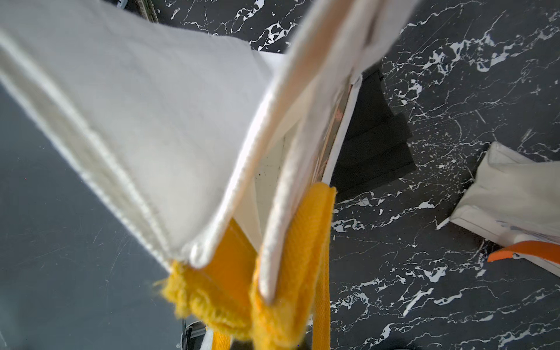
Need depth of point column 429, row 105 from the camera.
About 33.4 cm.
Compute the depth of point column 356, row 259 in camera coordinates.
I'd say 36.7 cm.
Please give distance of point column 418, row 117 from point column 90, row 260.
~65.4 cm
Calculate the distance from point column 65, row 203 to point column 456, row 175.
71.8 cm
